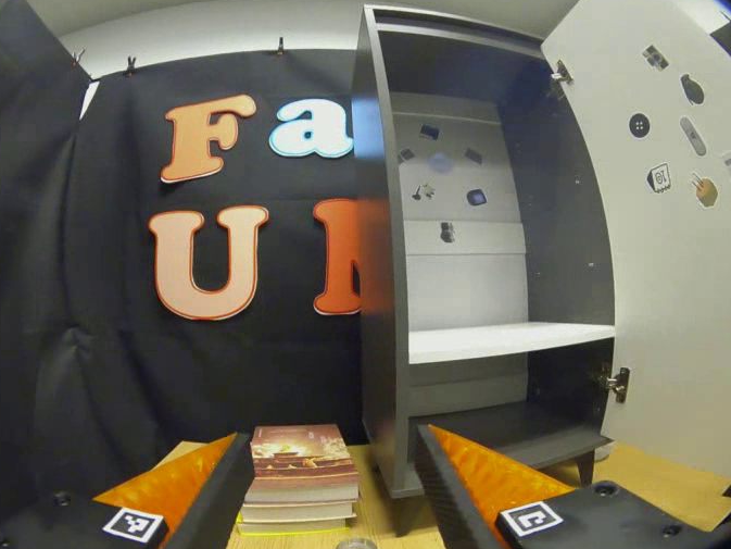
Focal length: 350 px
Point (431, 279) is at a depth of 688mm.
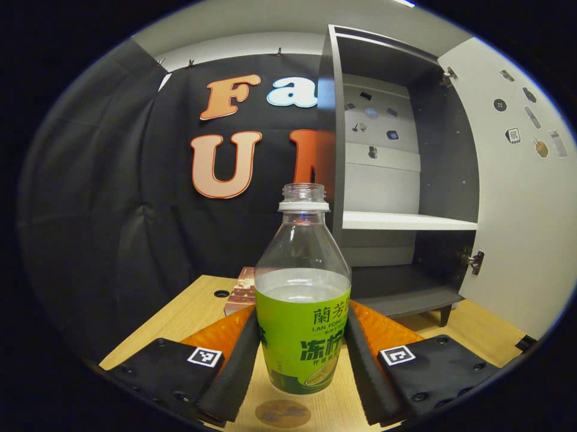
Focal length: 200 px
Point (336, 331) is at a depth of 97mm.
